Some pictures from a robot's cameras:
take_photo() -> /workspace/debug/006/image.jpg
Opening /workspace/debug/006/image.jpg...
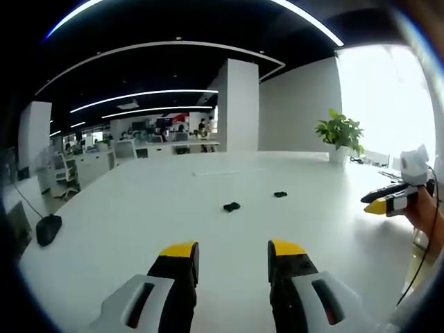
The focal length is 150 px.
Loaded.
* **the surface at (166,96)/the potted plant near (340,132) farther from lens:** the surface at (166,96)
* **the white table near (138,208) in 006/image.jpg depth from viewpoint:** 0.3 meters
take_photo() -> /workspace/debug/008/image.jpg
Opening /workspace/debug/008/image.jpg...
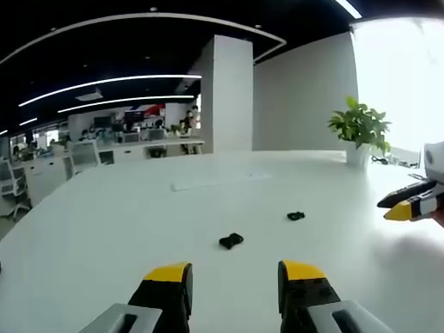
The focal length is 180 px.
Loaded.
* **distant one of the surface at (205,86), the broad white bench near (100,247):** the surface at (205,86)
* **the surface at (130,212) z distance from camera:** 0.3 meters
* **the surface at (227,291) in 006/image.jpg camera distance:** 0.1 meters
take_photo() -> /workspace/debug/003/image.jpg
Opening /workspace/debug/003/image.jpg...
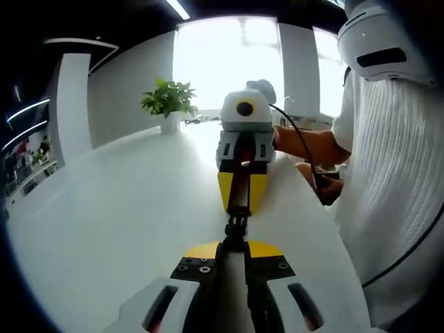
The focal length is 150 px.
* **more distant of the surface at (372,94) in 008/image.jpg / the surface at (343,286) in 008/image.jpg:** the surface at (372,94) in 008/image.jpg
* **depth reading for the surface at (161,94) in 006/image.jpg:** 4.2 meters
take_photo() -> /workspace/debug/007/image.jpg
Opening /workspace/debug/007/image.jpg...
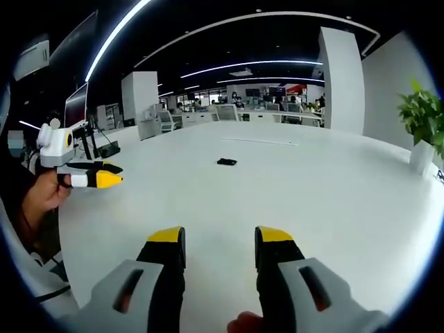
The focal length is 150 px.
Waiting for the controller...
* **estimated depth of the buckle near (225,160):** 0.3 meters
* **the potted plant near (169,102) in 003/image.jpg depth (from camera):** 0.7 meters
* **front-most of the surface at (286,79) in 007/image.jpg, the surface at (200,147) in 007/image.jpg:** the surface at (200,147) in 007/image.jpg
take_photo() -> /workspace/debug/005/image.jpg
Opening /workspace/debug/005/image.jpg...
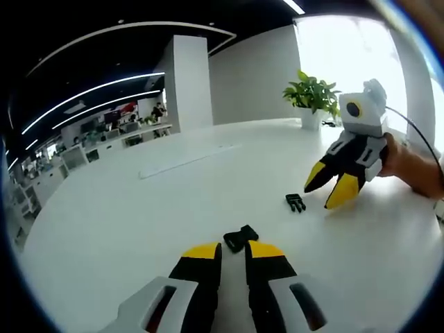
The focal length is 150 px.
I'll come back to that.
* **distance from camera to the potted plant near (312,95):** 0.6 meters
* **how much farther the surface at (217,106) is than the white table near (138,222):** 2.9 meters
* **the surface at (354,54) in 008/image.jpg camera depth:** 1.5 meters
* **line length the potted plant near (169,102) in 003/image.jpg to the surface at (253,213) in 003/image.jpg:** 0.8 meters
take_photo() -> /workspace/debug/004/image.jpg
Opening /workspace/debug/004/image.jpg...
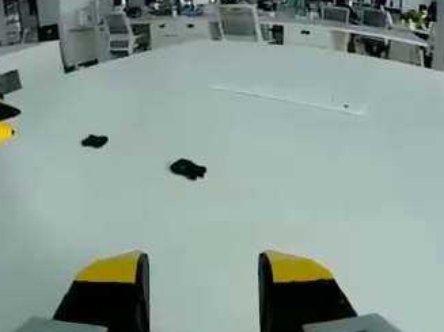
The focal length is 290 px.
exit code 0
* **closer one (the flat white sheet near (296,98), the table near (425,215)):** the table
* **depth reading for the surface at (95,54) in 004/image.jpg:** 4.2 meters
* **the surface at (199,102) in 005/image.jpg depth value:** 2.3 meters
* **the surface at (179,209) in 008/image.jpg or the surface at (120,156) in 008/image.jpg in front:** the surface at (179,209) in 008/image.jpg
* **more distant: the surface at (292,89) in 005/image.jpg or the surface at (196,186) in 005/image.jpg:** the surface at (292,89) in 005/image.jpg
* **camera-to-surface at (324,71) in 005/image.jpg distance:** 1.4 meters
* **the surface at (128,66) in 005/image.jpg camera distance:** 2.3 meters
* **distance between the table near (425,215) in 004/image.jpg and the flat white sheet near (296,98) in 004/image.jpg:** 0.3 meters
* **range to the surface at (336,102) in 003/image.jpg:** 1.6 meters
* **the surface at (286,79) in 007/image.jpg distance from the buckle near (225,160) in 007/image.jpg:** 5.9 meters
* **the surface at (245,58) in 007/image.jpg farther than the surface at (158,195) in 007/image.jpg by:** 3.5 meters
